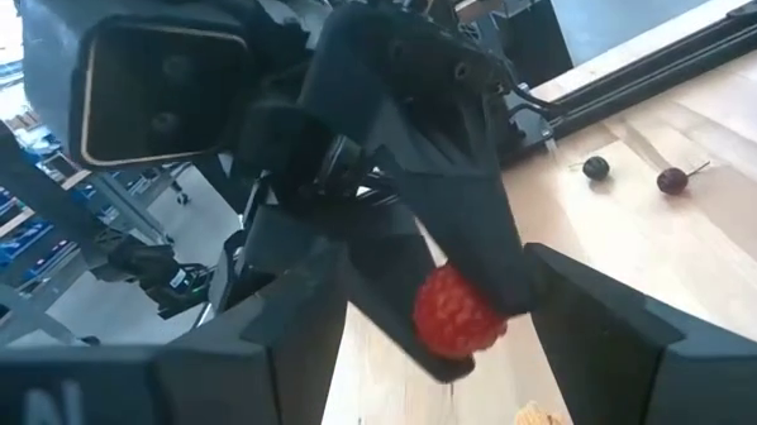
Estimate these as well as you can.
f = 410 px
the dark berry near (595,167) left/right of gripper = right
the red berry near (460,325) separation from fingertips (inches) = 0.7
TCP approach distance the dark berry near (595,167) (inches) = 12.6
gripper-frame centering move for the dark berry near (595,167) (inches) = right: 7.3, down: 2.5
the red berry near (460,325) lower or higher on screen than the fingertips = lower
